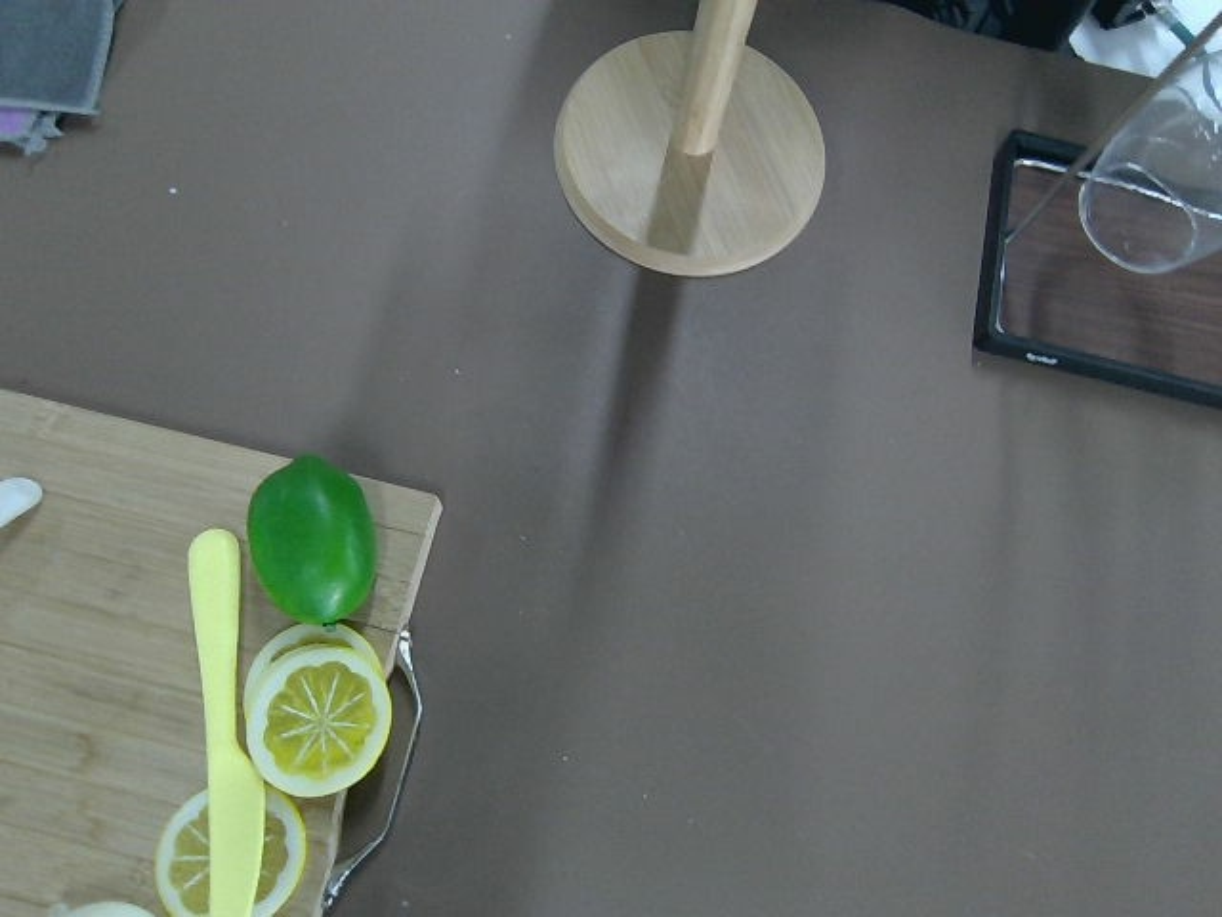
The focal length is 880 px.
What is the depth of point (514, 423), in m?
0.442
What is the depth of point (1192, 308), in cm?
48.2
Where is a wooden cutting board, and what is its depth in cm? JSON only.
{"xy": [100, 673], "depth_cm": 37.8}
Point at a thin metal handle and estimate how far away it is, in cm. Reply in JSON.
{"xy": [350, 864], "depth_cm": 36.9}
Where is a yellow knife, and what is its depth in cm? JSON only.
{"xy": [214, 558], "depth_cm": 38.8}
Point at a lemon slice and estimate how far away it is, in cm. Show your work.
Location: (319, 702)
Endpoints: (318, 646), (318, 795)
Apparent span = 795 − 646 = 149 px
Physical span ≈ 5.9 cm
Depth = focal length × physical span ÷ apparent span = 880 × 5.9 ÷ 149 = 34.8 cm
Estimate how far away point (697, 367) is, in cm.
45.8
